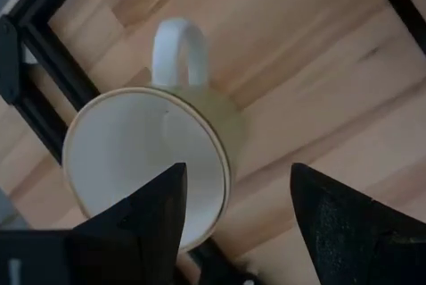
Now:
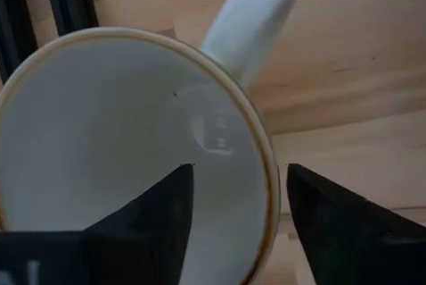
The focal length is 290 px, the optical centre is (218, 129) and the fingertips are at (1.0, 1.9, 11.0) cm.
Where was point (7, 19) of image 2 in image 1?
[38, 114]
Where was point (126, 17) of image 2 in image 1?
[112, 75]
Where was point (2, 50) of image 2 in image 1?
[45, 136]
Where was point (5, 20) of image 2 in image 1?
[37, 115]
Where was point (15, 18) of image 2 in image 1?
[43, 111]
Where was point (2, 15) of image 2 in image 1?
[34, 113]
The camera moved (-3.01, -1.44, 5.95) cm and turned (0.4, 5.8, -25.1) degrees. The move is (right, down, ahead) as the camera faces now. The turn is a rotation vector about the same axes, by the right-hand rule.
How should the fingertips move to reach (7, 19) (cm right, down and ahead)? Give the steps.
Same point in image 1: (38, 114)
Lens distortion: small
Corrected for the turn = (38, 114) rotated by (-0.4, -5.8, 25.1) degrees = (21, 28)
Disparity in x = 21 - 7 = 14 px
Pixels from centre = 21 - 218 = -197 px
Depth = (focal length * move right - pixels from centre * move ahead) / disparity = (290 * (-3.01) - (-197) * 5.95) / 14 = (-872.9 - (-1172.15)) / 14 = 299.25 / 14 = 21.4 cm
Right of the camera: about -15.7 cm
Down from the camera: about -8.2 cm
Offset = (right, down, depth) - fingertips = (-15.7, -8.2, 21.4) - (1.0, 1.9, 11.0) = (-16.7, -10.1, 10.4) cm
If I closed now, would that point be between the fingertips? no
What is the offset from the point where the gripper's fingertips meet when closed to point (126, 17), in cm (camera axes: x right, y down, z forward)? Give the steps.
Same point in image 1: (112, 75)
Lens distortion: small
Corrected for the turn = (112, 75) rotated by (-0.4, -5.8, 25.1) degrees = (113, 27)
Disparity in x = 113 - 126 = -13 px
Pixels from centre = 113 - 218 = -105 px
Depth = (focal length * move right - pixels from centre * move ahead) / disparity = (290 * (-3.01) - (-105) * 5.95) / (-13) = (-872.9 - (-624.75)) / (-13) = -248.15 / (-13) = 19.1 cm
Right of the camera = (x - centre x) * depth / focal length = (126 - 218) * 19.1 / 290 = -6.1 cm
Down from the camera = (y - centre y) * depth / focal length = (17 - 129) * 19.1 / 290 = -7.4 cm
Offset = (right, down, depth) - fingertips = (-6.1, -7.4, 19.1) - (1.0, 1.9, 11.0) = (-7.1, -9.3, 8.1) cm
If I closed now, would that point be between the fingertips? no
